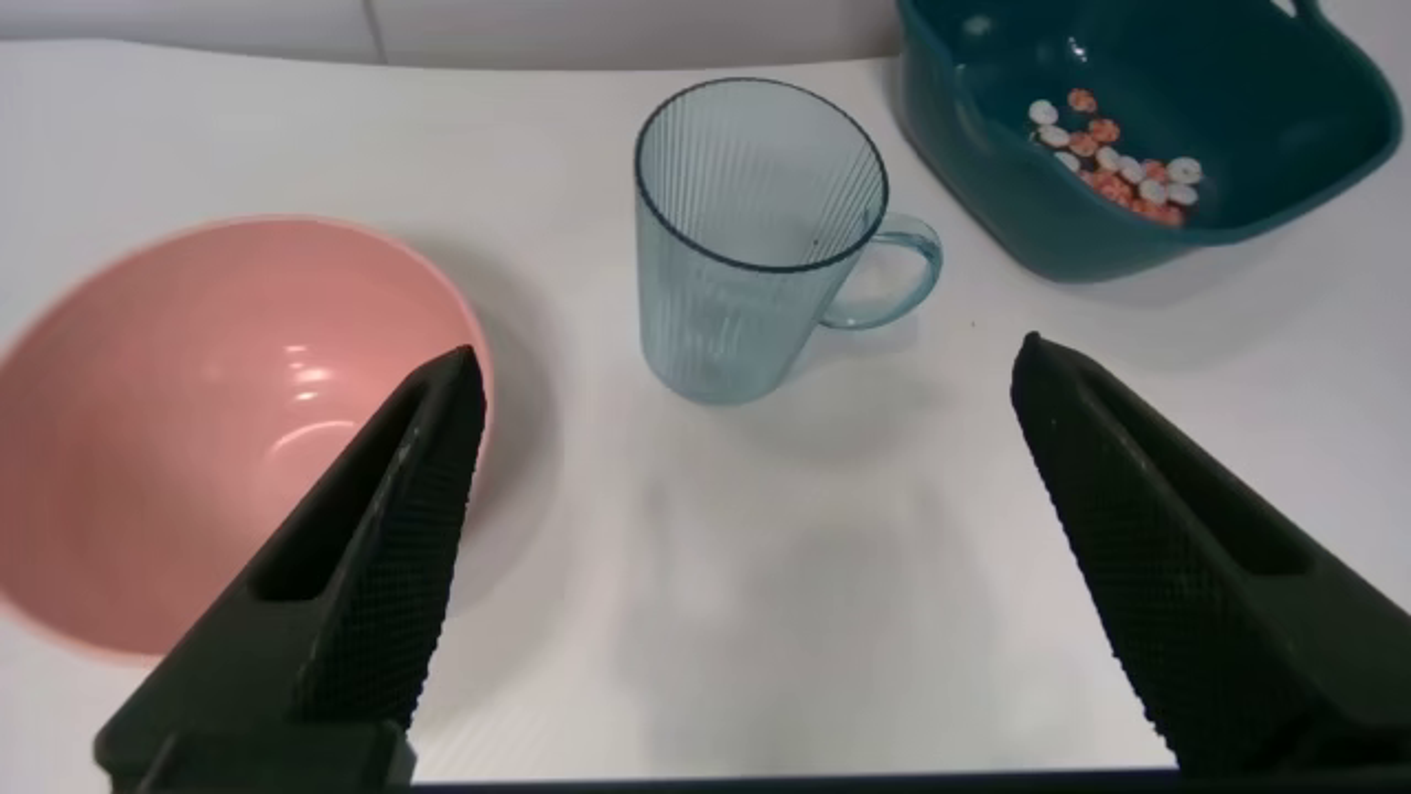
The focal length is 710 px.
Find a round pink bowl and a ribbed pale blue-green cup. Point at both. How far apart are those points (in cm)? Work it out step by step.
Round pink bowl: pixel (199, 378), depth ≈ 26.0 cm
Ribbed pale blue-green cup: pixel (761, 175), depth ≈ 27.3 cm
Offset across the image ≈ 22.2 cm
Depth offset = 27.3 − 26.0 = 1.3 cm
Straight-line distance = √(offset across the image² + depth offset²) = √(22.2² + 1.3²) = 22.2 cm
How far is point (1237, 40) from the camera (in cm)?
37.5
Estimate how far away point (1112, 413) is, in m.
0.10
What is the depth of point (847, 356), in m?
0.34
